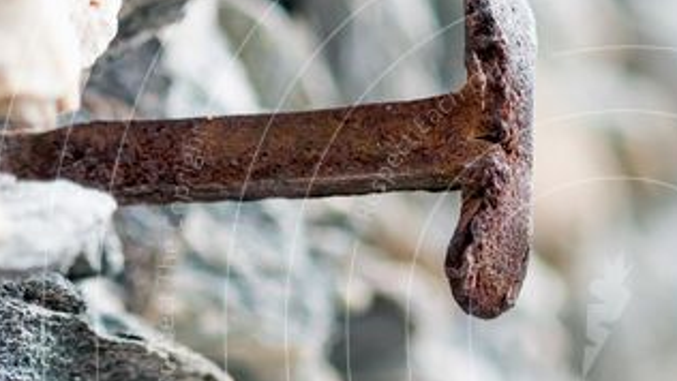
Which lies at a shorter distance from the camera: the spot at [440, 140] or the spot at [401, 61]? Tell me briefly.
=> Closer: the spot at [440, 140]
Which has the larger distance to the camera, the spot at [365, 71] or the t-shaped metal bar located at [350, 153]? Tell me briefly.
=> Looks like the spot at [365, 71].
What depth does the camera see the spot at [243, 221] at, in millimetres? Tell me briefly.
=> Around 584 mm.
What distance separates the spot at [440, 140] from the t-shaped metal bar located at [350, 153], in millimetres? Tell me briefly.
=> Just about 16 mm.
